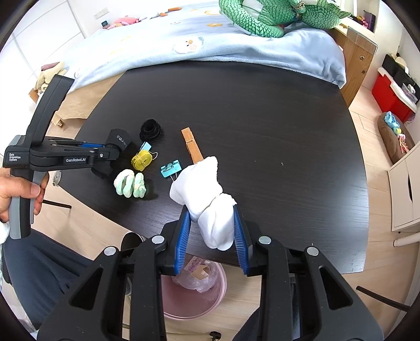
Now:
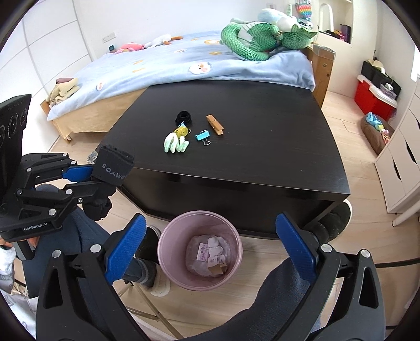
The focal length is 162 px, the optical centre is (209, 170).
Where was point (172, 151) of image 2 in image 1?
[127, 195]
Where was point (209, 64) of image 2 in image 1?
[201, 39]
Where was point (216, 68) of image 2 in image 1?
[210, 44]
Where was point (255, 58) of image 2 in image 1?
[265, 33]
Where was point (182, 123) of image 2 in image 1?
[146, 143]
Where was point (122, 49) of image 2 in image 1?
[114, 24]
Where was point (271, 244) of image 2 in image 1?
hidden
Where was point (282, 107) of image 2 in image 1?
[302, 115]
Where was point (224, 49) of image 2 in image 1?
[226, 20]
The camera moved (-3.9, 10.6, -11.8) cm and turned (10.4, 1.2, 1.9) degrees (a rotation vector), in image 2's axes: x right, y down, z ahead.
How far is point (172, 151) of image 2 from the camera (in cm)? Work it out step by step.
Match in image 1: (127, 195)
Lens distortion: too large to triangulate
Depth by eye ≈ 29.1 cm
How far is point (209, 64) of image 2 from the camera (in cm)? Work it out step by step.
Match in image 1: (201, 39)
Lens distortion: too large to triangulate
Depth by eye ≈ 48.9 cm
